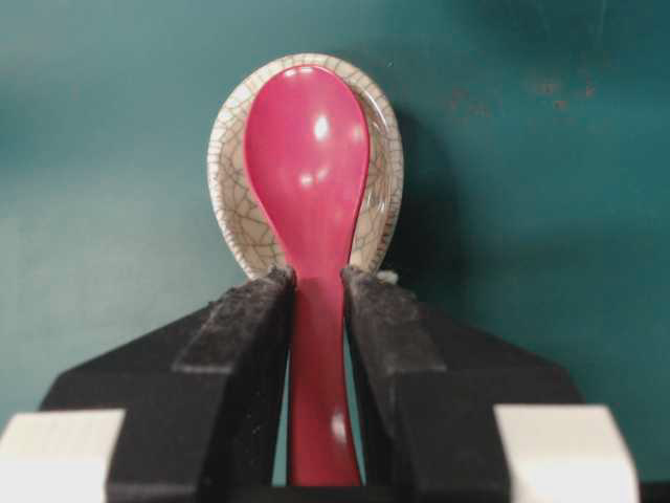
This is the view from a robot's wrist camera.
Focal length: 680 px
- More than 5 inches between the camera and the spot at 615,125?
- Yep.
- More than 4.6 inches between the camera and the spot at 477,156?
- Yep.
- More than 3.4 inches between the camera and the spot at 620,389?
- Yep.
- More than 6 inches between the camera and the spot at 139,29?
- Yep.
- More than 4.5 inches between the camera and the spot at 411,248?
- Yep.
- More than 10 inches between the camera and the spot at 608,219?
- Nope.
